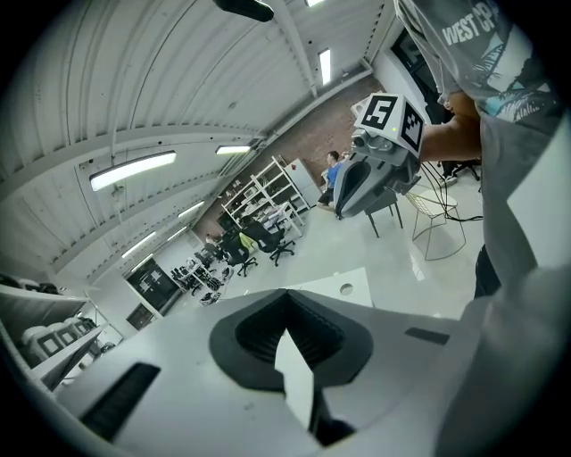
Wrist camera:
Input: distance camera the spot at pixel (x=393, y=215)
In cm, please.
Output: about 168.3 centimetres
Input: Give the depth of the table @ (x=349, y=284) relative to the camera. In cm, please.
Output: about 52.4 centimetres
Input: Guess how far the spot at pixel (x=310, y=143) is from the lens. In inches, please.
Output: about 152.3 inches
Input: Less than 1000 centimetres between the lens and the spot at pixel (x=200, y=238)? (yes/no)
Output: yes
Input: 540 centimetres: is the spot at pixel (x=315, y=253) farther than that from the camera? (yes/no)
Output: no
